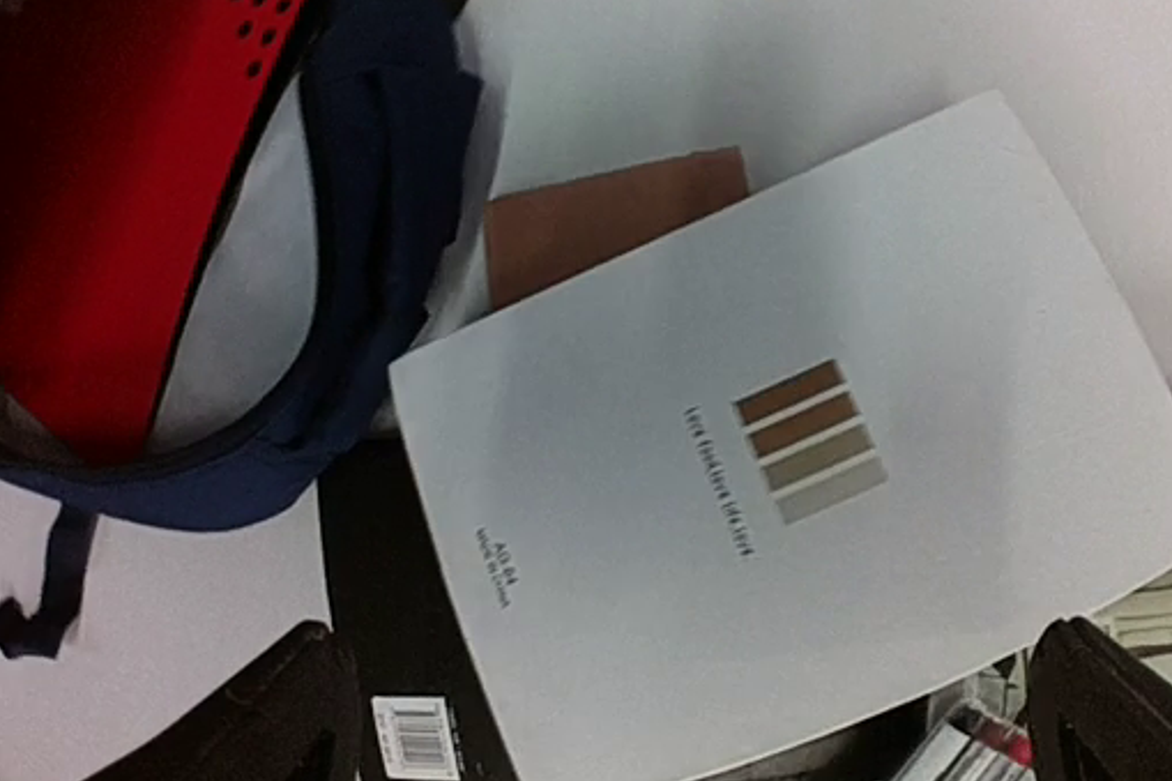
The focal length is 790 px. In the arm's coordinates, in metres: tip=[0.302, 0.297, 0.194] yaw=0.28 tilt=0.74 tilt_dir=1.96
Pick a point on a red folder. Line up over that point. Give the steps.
Red folder: pixel (113, 183)
Going straight down, the gripper lands at: (759, 576)
Gap right in the picture ~ -0.283 m
Gap up in the picture ~ 0.144 m
Picture right, in the arm's axes = (cos(yaw), sin(yaw)) = (cos(0.28), sin(0.28)) = (0.961, 0.276)
Picture up, in the arm's axes = (-sin(yaw), cos(yaw)) = (-0.276, 0.961)
Move = gap right * picture right + gap up * picture up = -0.283 * (0.961, 0.276) + 0.144 * (-0.276, 0.961) = (-0.312, 0.060) m
Goal = tip + move = (0.302, 0.297) + (-0.312, 0.060) = (-0.010, 0.357) m
Distance to move = sqrt((-0.312)**2 + 0.060**2) = 0.318 m
Lined up already (within 0.02 m)? 0.318 >= 0.02, so no
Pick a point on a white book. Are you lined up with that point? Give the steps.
White book: pixel (793, 459)
Going straight down, the gripper lands at: (759, 576)
Gap right in the picture ~ 0.009 m
Gap up in the picture ~ 0.033 m
Picture right, in the arm's axes = (cos(yaw), sin(yaw)) = (cos(0.28), sin(0.28)) = (0.961, 0.276)
Picture up, in the arm's axes = (-sin(yaw), cos(yaw)) = (-0.276, 0.961)
Move = gap right * picture right + gap up * picture up = 0.009 * (0.961, 0.276) + 0.033 * (-0.276, 0.961) = (0.000, 0.034) m
Goal = tip + move = (0.302, 0.297) + (0.000, 0.034) = (0.302, 0.331) m
Distance to move = sqrt(0.000**2 + 0.034**2) = 0.034 m
Lined up (within 0.02 m)? 0.034 >= 0.02, so no
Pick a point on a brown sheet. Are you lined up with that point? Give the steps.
Brown sheet: pixel (611, 215)
Going straight down, the gripper lands at: (759, 576)
Gap right in the picture ~ -0.057 m
Gap up in the picture ~ 0.129 m
Picture right, in the arm's axes = (cos(yaw), sin(yaw)) = (cos(0.28), sin(0.28)) = (0.961, 0.276)
Picture up, in the arm's axes = (-sin(yaw), cos(yaw)) = (-0.276, 0.961)
Move = gap right * picture right + gap up * picture up = -0.057 * (0.961, 0.276) + 0.129 * (-0.276, 0.961) = (-0.090, 0.108) m
Goal = tip + move = (0.302, 0.297) + (-0.090, 0.108) = (0.212, 0.405) m
Distance to move = sqrt((-0.090)**2 + 0.108**2) = 0.141 m
Lined up (within 0.02 m)? 0.141 >= 0.02, so no
